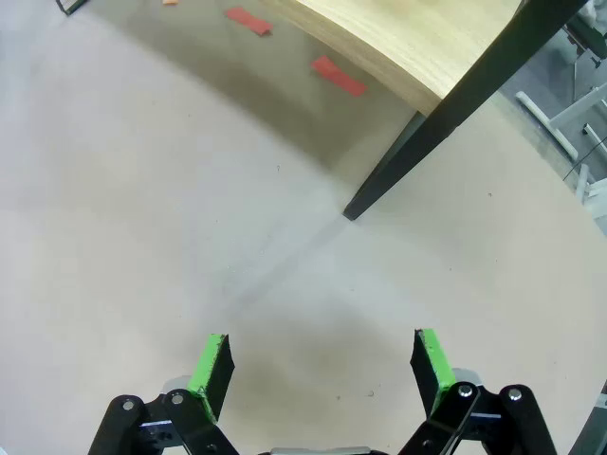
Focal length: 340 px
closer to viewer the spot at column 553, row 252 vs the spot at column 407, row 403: The spot at column 407, row 403
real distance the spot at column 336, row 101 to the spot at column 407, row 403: 0.268 m
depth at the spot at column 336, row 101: 0.289 m
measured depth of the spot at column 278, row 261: 0.259 m
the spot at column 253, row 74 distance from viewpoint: 0.285 m
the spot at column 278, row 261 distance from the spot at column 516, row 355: 0.244 m
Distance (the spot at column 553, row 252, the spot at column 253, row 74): 0.352 m
